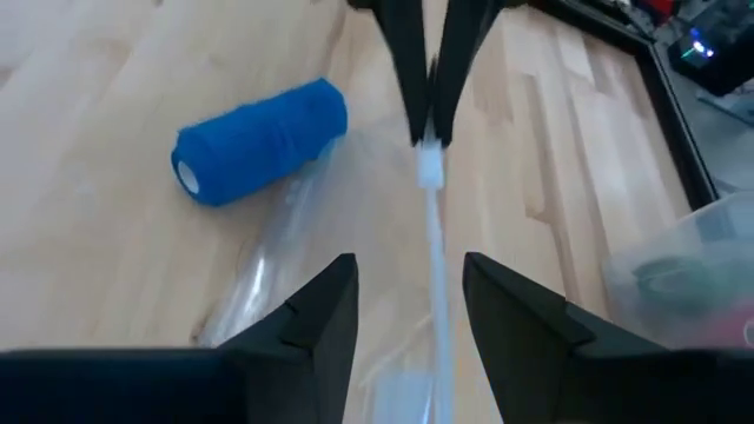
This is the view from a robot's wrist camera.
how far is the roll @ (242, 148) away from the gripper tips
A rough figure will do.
about 5 inches
